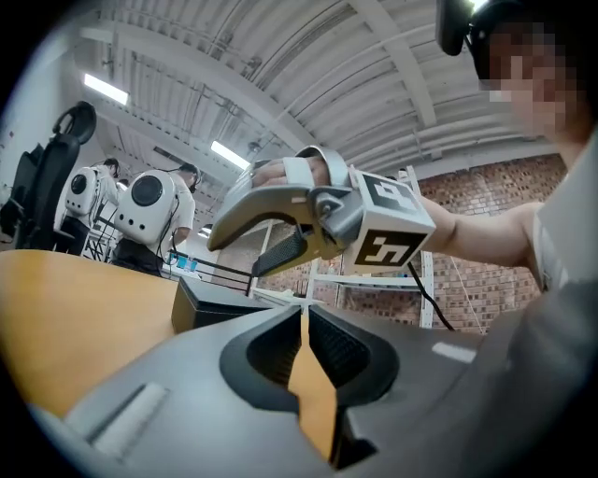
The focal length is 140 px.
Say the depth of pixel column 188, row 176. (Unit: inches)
Roughly 34.5 in
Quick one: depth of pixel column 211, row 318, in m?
Roughly 0.149 m
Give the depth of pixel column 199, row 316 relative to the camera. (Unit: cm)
Roughly 13.9 cm
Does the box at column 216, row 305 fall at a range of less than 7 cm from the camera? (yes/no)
No
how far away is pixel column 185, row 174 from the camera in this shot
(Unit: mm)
Roughly 862 mm
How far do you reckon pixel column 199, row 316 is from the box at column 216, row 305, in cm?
Roughly 2.6 cm
